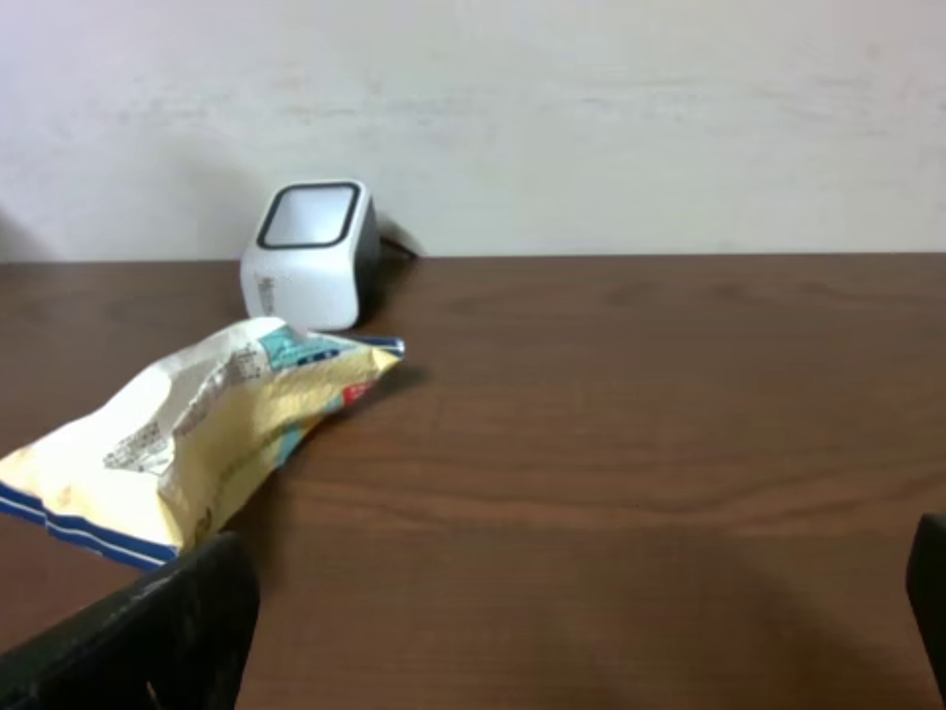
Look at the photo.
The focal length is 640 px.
- How far past the fingertips, in the pointing direction, is the long packet at 135,480 (millimeters)?
- 162 mm.
- What direction, left or right, puts the gripper in line with the long packet at 135,480?
- Left.
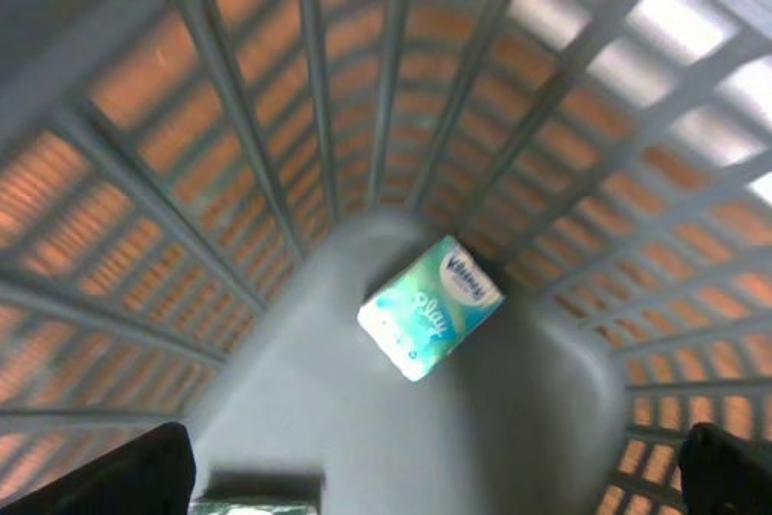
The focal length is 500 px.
- How far past the fingertips, in the pointing direction, is the teal packet at 440,298 (millimeters)?
- 188 mm.
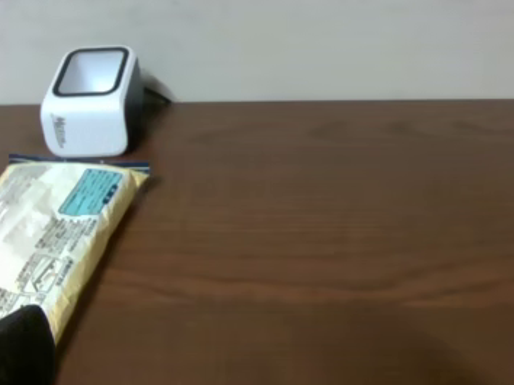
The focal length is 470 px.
- How far past the fingertips, in the pointing direction, is the long packet at 23,259 (millimeters)?
- 195 mm.
